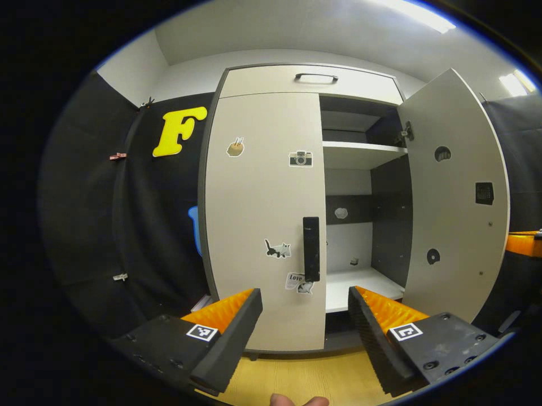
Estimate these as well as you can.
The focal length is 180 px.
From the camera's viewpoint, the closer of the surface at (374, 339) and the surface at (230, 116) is the surface at (374, 339).
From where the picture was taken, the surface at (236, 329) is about 8.4 centimetres away.
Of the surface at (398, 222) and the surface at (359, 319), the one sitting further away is the surface at (398, 222).
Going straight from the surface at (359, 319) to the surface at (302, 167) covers 33.1 centimetres.
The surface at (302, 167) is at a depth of 37.1 centimetres.
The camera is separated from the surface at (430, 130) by 24.2 centimetres.
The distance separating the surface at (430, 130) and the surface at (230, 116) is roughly 45.3 centimetres.
